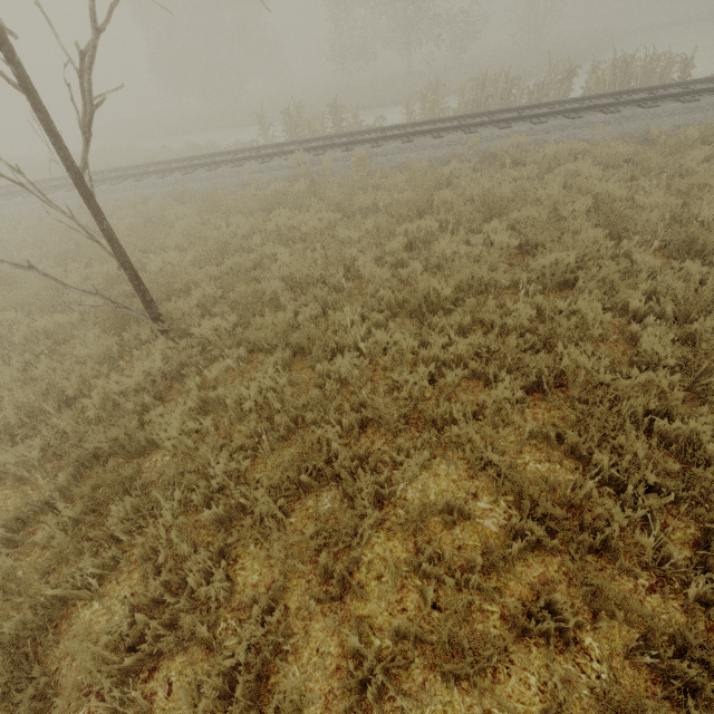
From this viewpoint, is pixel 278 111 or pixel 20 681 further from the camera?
pixel 278 111

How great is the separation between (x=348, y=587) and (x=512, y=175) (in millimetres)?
9760

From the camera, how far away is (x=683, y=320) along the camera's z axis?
443cm

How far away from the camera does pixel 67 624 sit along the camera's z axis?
3.01 metres

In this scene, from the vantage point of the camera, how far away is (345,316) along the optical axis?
5332mm

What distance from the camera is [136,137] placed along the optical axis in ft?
102

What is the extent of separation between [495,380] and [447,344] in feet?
2.60

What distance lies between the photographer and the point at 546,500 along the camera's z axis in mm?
3143

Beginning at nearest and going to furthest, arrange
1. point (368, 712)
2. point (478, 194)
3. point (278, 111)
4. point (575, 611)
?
point (368, 712)
point (575, 611)
point (478, 194)
point (278, 111)

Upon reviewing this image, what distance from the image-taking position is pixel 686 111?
388 inches

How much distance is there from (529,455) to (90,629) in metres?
4.24

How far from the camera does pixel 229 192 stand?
11.5m

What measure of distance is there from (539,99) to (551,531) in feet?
55.7

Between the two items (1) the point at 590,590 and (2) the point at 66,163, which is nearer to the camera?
(1) the point at 590,590

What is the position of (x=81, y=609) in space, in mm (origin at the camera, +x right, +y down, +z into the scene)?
(-2422, 2226, 3145)

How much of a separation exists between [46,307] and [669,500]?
10.2 metres

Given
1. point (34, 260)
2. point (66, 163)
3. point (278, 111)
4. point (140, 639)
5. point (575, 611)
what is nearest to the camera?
point (575, 611)

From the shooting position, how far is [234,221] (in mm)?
8742

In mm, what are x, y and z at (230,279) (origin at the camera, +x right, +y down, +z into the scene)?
(-2275, -1393, 6414)

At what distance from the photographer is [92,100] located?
424 cm

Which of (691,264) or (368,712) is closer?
(368,712)

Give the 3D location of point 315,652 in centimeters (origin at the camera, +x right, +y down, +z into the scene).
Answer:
(-31, 222, 268)
